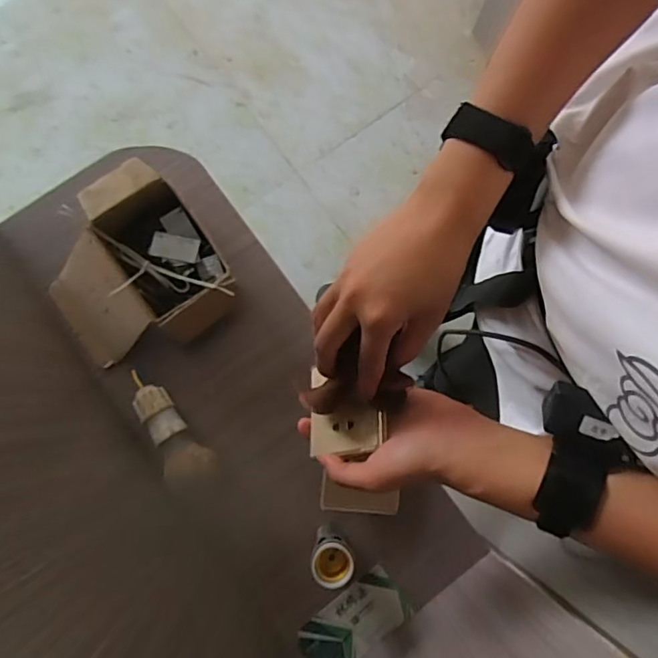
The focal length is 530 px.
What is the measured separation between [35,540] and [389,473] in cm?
23.4

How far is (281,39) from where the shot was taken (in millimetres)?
1632

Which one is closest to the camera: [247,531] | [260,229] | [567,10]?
[567,10]

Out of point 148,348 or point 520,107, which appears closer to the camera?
point 520,107

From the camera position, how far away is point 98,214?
0.570 metres

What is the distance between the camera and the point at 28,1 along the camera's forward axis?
1666 millimetres

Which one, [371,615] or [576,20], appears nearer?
[576,20]

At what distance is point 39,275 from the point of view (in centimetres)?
62.9

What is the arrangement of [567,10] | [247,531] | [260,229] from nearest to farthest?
[567,10] → [247,531] → [260,229]

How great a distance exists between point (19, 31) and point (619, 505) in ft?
6.699

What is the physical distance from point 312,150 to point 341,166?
3.74 inches

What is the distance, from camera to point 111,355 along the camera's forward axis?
2.009ft

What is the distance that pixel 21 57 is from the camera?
160.2cm

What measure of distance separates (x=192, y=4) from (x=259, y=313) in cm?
145.3

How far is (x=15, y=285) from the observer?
2.000ft

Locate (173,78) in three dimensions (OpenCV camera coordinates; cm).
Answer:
(-46.7, -75.3, 160.4)

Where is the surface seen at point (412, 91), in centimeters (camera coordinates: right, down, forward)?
(25.7, -72.6, 163.5)

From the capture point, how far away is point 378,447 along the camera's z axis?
16.83 inches

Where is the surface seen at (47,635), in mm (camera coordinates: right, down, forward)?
(-140, 153, 266)

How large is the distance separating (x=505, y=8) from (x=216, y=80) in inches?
33.14

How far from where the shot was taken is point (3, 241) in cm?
62.7

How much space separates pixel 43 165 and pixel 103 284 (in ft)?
4.142
